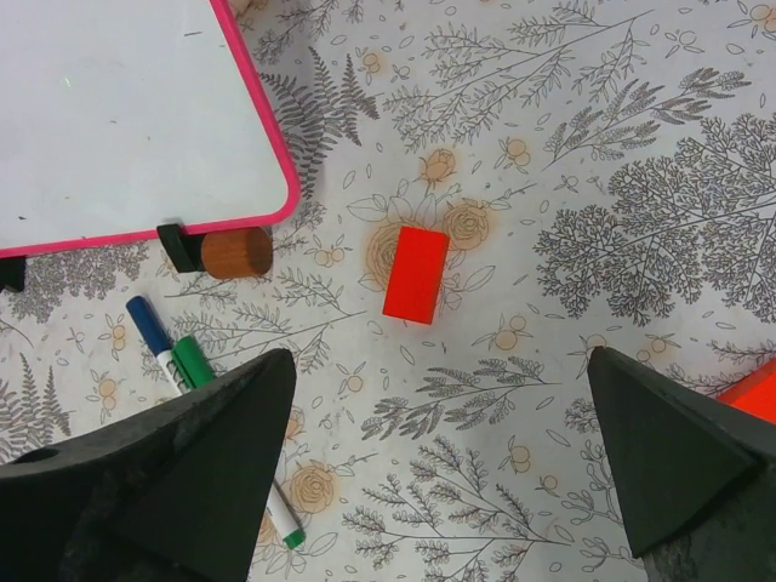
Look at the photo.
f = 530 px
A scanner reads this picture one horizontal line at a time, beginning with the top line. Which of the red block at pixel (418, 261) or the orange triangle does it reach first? the red block
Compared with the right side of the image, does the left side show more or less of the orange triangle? less
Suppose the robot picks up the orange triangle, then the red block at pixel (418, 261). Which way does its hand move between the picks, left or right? left
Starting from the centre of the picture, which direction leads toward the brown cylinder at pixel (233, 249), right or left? left
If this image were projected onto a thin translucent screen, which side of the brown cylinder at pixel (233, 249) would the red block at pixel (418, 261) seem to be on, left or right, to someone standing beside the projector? right
